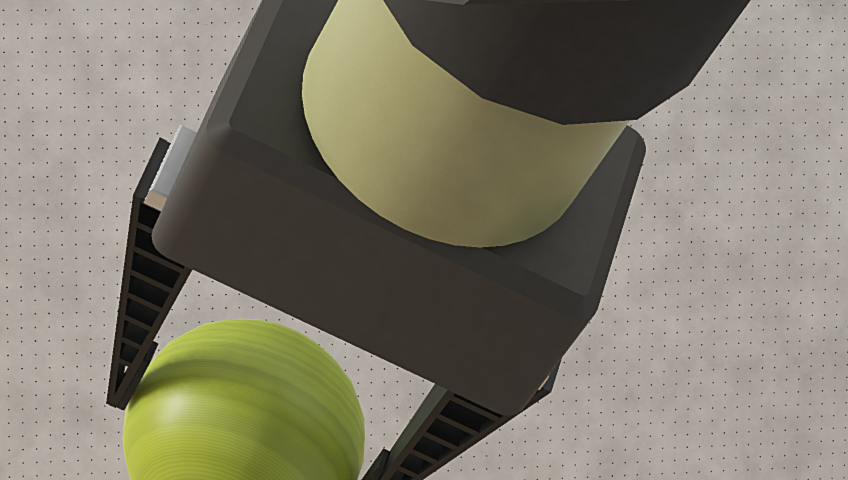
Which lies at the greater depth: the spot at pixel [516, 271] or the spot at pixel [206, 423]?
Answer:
spot at pixel [206, 423]
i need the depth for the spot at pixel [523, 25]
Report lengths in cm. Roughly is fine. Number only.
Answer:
52
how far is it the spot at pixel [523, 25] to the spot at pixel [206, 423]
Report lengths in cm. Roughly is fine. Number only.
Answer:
20
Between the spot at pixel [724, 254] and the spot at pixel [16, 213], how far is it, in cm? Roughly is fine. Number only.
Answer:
72
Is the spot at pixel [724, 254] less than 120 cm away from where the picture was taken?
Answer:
No
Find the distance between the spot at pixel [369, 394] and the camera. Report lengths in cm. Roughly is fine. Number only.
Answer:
281
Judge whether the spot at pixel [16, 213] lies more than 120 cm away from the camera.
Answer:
Yes
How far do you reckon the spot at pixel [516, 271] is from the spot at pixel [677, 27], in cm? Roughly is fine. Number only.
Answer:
8
